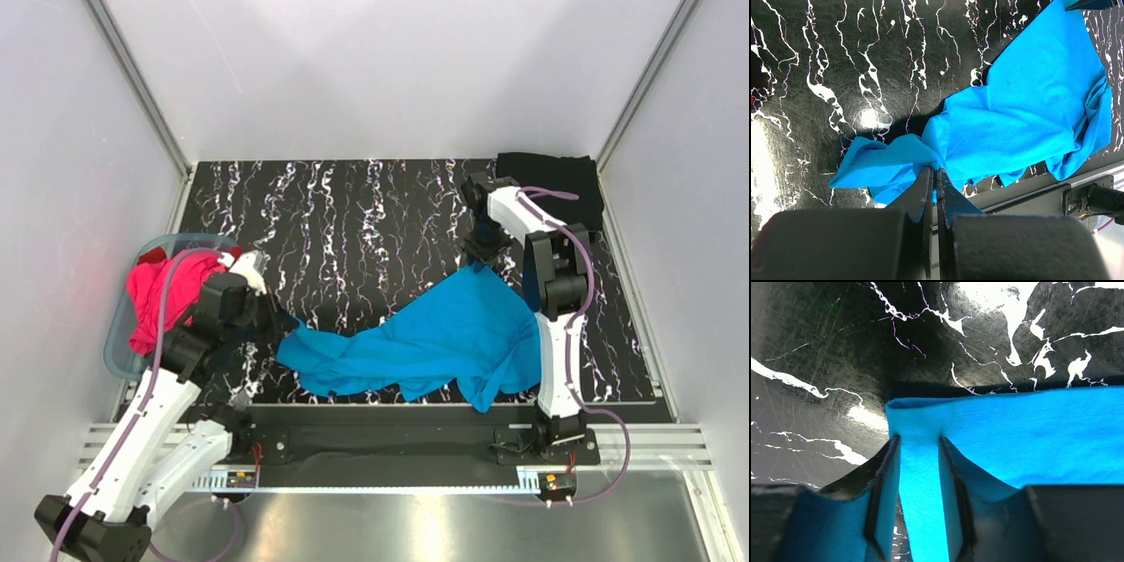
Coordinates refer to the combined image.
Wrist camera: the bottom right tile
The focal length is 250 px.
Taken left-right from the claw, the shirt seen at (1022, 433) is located 61 mm right.
